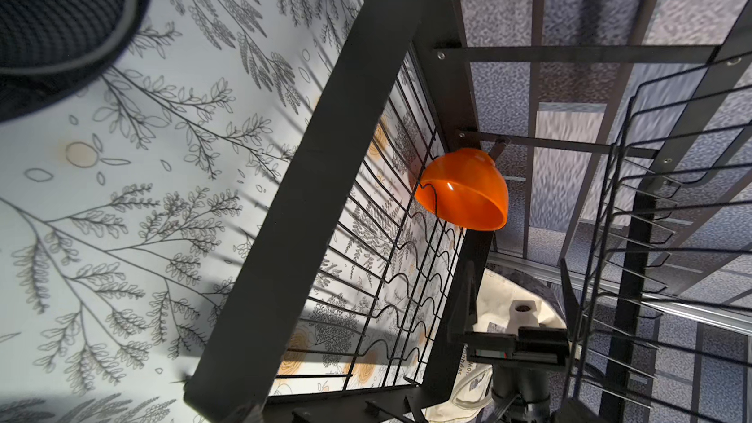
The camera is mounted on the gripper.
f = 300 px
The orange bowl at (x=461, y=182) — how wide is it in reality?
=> 3.6 inches
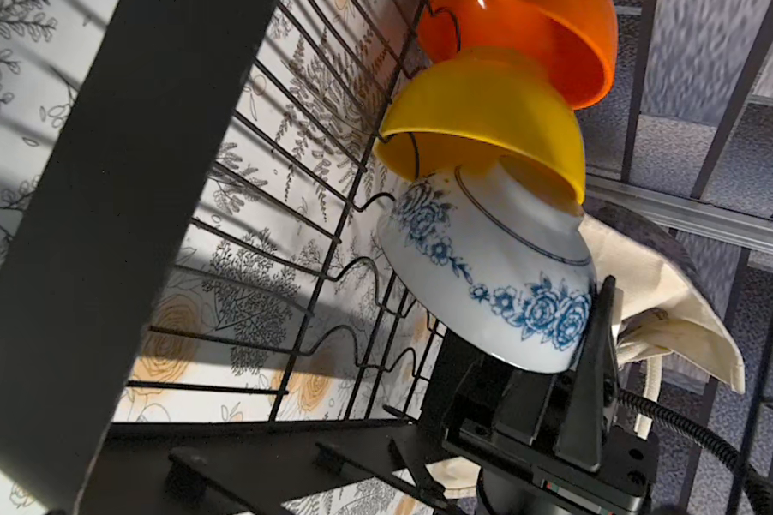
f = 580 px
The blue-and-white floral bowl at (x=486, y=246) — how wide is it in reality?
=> 3.6 inches
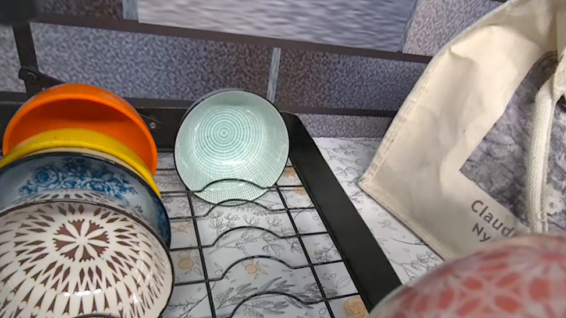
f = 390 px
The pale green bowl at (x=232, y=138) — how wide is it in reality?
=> 4.3 inches
